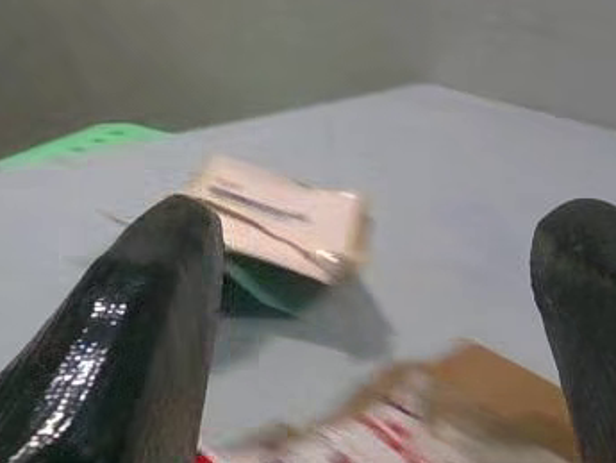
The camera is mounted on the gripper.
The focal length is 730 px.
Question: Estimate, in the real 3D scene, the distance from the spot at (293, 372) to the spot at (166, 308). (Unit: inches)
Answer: Around 9.2 inches

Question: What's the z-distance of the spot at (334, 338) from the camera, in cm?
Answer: Around 32.4 centimeters

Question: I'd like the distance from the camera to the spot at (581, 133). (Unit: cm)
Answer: Around 81.0 centimeters

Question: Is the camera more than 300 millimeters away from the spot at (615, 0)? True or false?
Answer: True

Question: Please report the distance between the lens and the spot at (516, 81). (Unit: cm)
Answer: Around 82.7 centimeters

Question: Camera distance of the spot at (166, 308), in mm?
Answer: Around 72 millimeters

